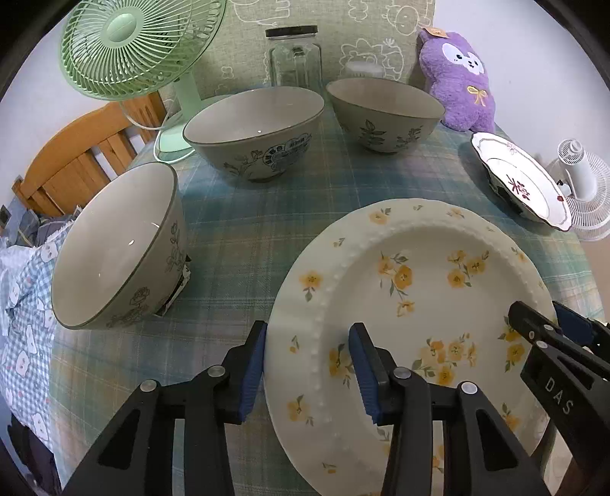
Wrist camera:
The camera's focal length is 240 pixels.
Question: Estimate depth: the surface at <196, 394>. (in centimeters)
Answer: 6.1 centimeters

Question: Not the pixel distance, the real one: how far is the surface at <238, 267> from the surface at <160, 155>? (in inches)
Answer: 10.0 inches

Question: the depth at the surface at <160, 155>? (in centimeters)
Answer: 27.0 centimeters

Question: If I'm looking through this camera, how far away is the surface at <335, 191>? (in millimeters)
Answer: 202 millimeters

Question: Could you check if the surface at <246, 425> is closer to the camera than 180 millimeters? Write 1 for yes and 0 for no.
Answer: 1

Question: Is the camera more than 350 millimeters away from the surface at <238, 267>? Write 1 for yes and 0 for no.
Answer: 0

